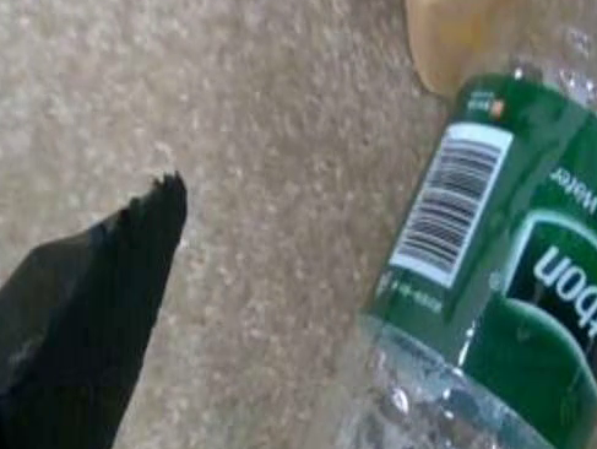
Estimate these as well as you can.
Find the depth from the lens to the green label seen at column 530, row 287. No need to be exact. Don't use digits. One hundred twenty-five millimetres
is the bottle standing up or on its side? It's lying on its side.
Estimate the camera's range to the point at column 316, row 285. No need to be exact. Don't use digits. One hundred ninety-four millimetres
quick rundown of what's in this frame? A clear plastic bottle with a green label lies on a speckled beige-brown surface, with a black gripper finger at the left and a tan object partly in view at the top.
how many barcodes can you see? There is one barcode.
